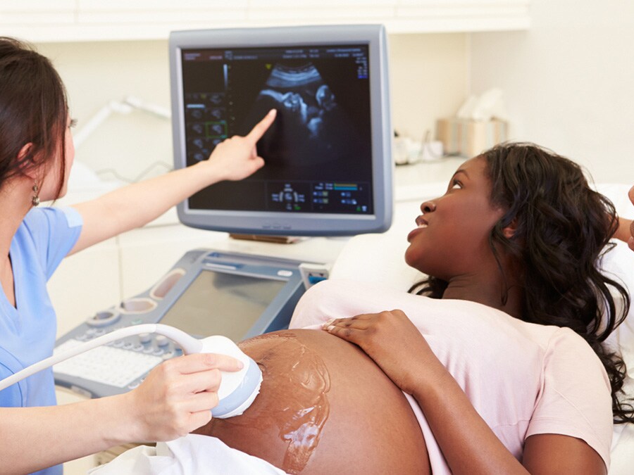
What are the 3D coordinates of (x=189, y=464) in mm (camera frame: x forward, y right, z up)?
(1066, -163, -291)

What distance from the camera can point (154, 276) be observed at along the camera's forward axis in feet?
10.2

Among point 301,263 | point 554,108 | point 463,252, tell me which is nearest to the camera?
point 463,252

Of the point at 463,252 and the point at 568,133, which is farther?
the point at 568,133

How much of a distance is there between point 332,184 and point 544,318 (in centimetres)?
61

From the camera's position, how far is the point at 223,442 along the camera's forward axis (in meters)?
1.12

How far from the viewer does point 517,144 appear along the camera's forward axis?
1638 mm

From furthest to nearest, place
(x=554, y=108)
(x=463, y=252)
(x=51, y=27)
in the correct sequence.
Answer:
1. (x=554, y=108)
2. (x=51, y=27)
3. (x=463, y=252)

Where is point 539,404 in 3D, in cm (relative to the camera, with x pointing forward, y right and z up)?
(127, 34, -26)

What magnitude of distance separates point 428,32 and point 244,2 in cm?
80

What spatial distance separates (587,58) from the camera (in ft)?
10.3

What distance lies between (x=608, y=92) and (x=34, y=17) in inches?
80.6

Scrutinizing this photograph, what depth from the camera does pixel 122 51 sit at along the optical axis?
3.32 metres

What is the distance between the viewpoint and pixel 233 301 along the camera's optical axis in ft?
6.30

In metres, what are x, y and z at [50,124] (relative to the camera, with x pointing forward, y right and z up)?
(1.31, -0.42, 0.18)

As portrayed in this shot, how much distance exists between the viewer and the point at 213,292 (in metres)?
1.96

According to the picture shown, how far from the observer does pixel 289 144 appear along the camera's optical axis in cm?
193

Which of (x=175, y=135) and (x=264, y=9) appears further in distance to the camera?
(x=264, y=9)

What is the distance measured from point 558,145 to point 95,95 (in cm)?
188

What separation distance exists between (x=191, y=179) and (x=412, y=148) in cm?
213

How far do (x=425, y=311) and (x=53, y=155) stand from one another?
25.6 inches

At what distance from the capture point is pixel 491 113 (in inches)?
147
